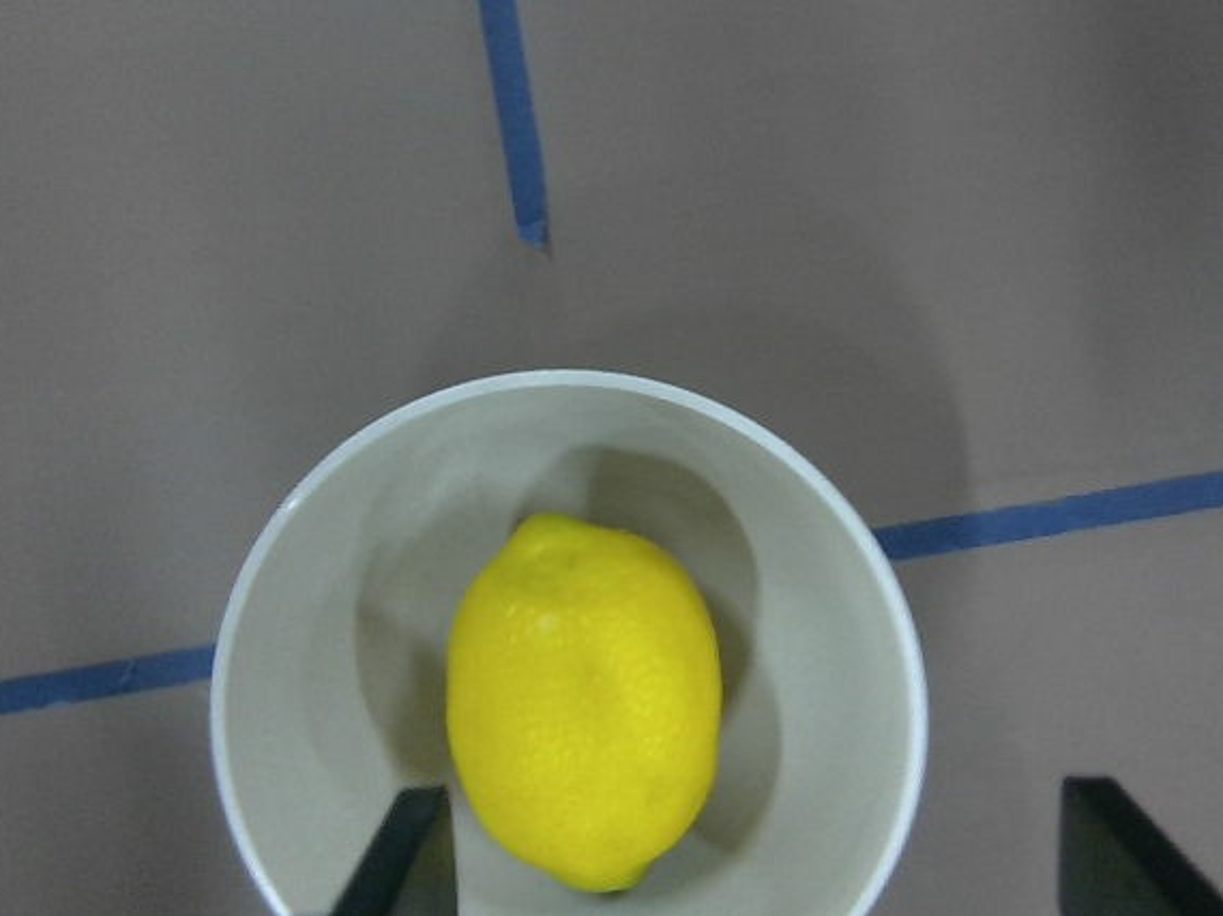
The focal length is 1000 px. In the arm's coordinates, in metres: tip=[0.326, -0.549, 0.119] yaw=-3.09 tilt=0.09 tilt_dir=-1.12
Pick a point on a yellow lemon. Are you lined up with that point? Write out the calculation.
Yellow lemon: at (582, 655)
Spot straight below the gripper: (735, 642)
Error right in the picture ≈ -0.037 m
Error up in the picture ≈ 0.009 m
Picture right, in the arm's axes = (cos(yaw), sin(yaw)) = (cos(-3.09), sin(-3.09)) = (-0.999, -0.052)
Picture up, in the arm's axes = (-sin(yaw), cos(yaw)) = (0.052, -0.999)
Move = error right × picture right + error up × picture up = -0.037 × (-0.999, -0.052) + 0.009 × (0.052, -0.999) = (0.037, -0.007) m
Target = tip + move = (0.326, -0.549) + (0.037, -0.007) = (0.363, -0.556) m
Distance to move = √(0.037² + (-0.007)²) = 0.038 m
Lined up (within 0.02 m)? 0.038 ≥ 0.02, so no
